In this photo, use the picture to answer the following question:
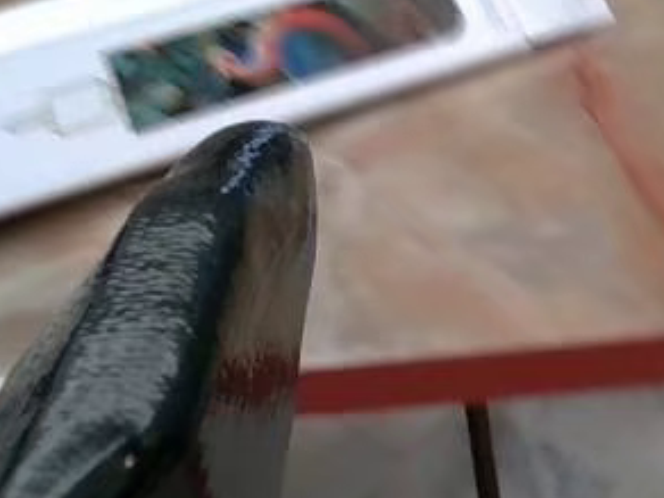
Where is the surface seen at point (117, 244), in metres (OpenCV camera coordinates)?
(-0.016, 0.000, 0.070)

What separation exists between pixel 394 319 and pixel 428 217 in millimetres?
43

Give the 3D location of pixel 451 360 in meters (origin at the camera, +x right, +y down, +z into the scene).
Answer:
(0.029, 0.027, 0.225)

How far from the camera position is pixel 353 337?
0.783 ft

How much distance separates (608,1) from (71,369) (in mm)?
332

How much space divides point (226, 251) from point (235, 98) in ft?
0.780

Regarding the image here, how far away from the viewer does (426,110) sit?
12.16 inches

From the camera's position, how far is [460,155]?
0.287 m

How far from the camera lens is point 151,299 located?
0.064m

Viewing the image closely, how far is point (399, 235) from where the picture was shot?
0.882 feet

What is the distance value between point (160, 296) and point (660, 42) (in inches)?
11.61

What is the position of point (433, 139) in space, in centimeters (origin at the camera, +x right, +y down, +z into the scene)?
(3.3, -3.5, 29.6)

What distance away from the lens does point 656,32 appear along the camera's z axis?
1.061ft

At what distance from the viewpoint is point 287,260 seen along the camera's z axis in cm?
8.6

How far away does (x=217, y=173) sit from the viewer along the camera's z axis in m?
0.079

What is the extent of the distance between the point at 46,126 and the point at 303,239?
226mm

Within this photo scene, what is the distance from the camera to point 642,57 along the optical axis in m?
0.312
